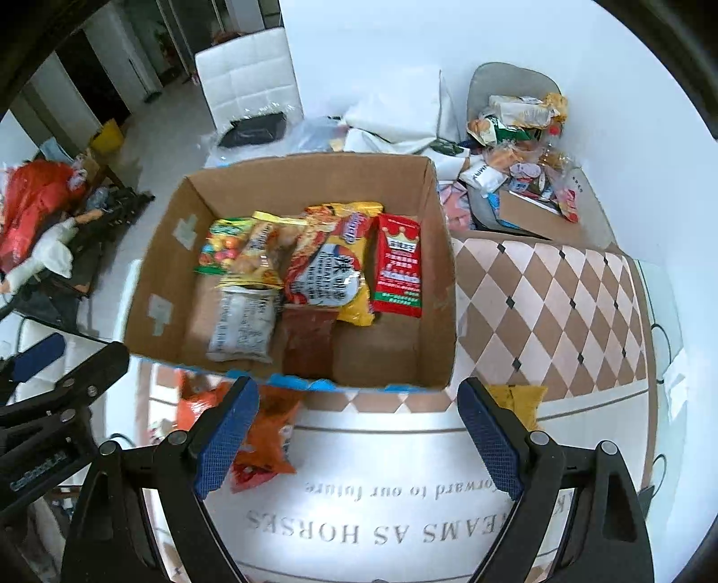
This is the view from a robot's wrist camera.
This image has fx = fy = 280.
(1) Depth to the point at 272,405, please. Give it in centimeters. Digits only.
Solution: 27.6
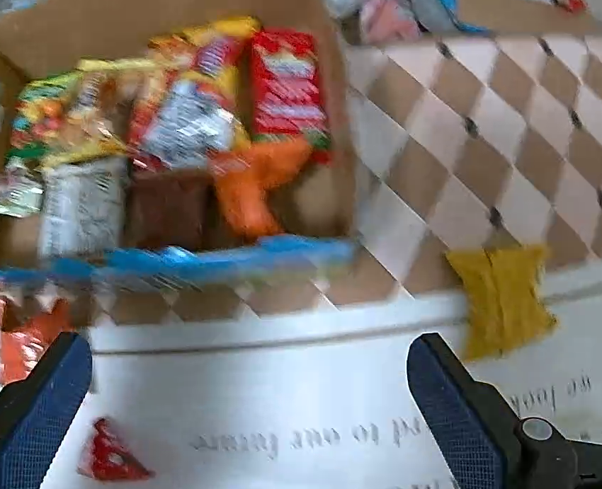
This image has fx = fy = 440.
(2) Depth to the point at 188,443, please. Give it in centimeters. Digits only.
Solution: 30.8
